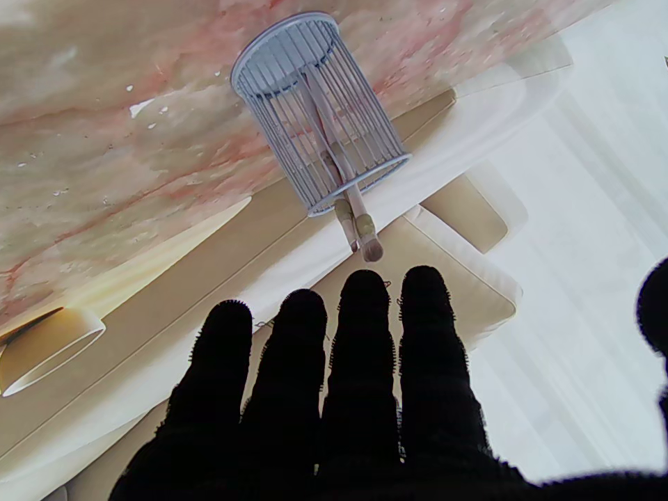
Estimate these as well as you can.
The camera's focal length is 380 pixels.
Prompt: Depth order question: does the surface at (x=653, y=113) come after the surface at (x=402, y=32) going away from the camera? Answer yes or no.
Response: yes

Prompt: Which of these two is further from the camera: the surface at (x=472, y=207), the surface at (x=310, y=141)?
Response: That would be the surface at (x=472, y=207).

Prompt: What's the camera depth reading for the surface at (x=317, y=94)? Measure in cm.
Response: Its depth is about 26.3 cm.

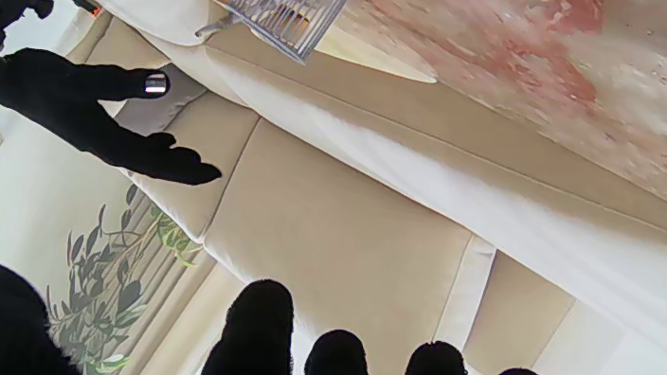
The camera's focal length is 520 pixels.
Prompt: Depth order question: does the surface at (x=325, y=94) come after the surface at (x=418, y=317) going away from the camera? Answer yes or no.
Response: yes

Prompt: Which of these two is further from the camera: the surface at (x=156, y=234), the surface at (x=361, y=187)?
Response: That would be the surface at (x=156, y=234).

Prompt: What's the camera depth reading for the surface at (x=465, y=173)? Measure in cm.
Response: Its depth is about 62.5 cm.

